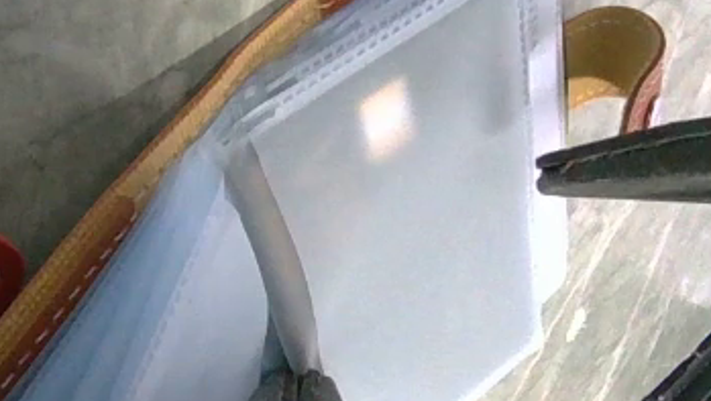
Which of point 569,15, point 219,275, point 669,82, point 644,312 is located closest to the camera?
point 219,275

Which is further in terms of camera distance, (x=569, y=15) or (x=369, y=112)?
(x=569, y=15)

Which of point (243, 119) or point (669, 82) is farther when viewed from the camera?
point (669, 82)

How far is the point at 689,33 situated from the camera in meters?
0.242

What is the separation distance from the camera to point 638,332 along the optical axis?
0.303 meters

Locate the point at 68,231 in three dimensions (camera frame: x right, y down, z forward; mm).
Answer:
(-35, 4, 108)

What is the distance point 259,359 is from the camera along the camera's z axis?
0.124 meters

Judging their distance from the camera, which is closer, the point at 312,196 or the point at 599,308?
the point at 312,196

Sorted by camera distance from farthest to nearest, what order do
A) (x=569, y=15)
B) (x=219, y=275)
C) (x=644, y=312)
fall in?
(x=644, y=312) → (x=569, y=15) → (x=219, y=275)

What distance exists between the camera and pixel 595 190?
0.421 ft

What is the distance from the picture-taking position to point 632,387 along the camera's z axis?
1.057 feet

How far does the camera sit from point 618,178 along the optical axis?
12.2 centimetres

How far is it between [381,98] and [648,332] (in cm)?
21.9

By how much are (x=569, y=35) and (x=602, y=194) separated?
0.059 m

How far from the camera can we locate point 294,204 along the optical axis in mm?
121

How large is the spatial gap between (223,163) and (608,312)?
0.191 meters

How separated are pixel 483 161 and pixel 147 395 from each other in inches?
3.08

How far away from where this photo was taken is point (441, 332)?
16.1 cm

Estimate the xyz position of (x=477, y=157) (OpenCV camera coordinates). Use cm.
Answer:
(2.0, -0.7, 14.9)

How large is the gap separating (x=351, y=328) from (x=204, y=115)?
4.5 centimetres

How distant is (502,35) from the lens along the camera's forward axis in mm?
144

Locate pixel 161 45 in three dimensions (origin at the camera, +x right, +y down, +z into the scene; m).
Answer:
(-0.024, -0.019, 0.110)
